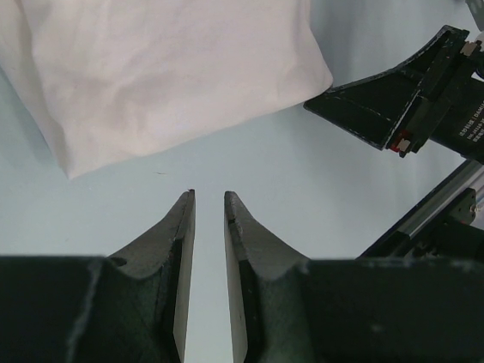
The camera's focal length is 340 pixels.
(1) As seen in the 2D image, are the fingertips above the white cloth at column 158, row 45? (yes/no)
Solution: No.
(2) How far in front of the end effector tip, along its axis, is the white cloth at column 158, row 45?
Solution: About 109 mm along the axis.
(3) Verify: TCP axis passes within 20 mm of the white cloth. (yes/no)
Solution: no
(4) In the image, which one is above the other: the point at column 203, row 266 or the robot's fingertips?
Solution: The robot's fingertips appear above the point at column 203, row 266 in the image.
